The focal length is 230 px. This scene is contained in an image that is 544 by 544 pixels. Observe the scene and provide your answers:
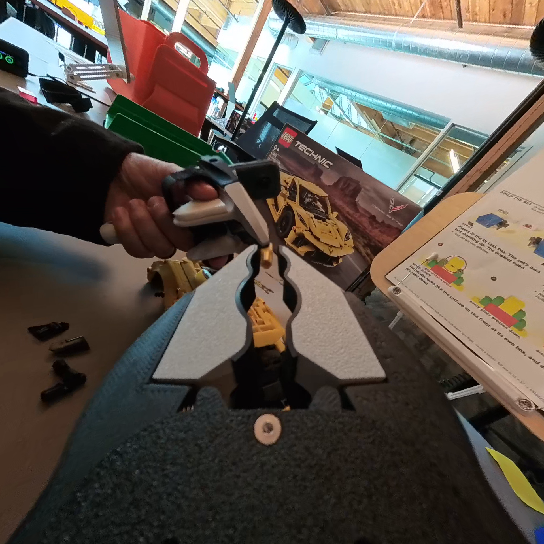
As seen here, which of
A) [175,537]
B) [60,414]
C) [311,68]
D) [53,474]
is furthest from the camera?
[311,68]

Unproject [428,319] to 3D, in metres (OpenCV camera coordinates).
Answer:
(0.233, 0.071, 0.340)

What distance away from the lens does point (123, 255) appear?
0.986 feet

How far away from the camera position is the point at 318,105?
195.36 inches

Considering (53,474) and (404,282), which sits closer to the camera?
(53,474)

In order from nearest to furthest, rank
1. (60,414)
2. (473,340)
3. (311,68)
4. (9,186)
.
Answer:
(60,414) → (9,186) → (473,340) → (311,68)

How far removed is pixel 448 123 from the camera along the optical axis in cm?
327.9

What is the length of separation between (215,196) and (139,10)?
6.545 m

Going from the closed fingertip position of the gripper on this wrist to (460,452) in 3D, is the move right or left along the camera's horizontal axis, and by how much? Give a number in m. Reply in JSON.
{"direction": "right", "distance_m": 0.041}

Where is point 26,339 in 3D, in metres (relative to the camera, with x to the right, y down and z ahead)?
(-0.188, 0.052, 0.175)

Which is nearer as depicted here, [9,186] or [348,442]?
[348,442]

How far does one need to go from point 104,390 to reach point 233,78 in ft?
19.433

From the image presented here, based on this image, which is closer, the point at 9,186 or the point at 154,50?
the point at 9,186

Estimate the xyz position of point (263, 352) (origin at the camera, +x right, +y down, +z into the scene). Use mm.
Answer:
(-9, 85, 241)

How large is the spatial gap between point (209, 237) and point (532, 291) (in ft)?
1.429

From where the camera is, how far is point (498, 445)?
178.1 cm

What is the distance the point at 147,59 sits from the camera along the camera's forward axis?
79.5 cm

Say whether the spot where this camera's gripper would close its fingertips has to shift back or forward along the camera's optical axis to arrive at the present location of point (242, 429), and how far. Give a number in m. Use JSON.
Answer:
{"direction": "back", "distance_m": 0.103}

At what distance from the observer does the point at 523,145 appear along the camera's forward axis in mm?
2718

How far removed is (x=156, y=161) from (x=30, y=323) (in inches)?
6.84

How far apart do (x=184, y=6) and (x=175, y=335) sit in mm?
6914

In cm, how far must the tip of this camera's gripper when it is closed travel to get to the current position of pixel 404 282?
32.9

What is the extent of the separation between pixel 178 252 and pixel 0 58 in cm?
67.4

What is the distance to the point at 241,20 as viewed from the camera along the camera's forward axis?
15.636 ft

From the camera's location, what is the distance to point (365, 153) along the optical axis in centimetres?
413.0

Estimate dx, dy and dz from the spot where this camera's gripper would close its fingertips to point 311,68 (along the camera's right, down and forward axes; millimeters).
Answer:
(838, -4266, 4648)

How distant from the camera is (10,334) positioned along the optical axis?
6.77 inches
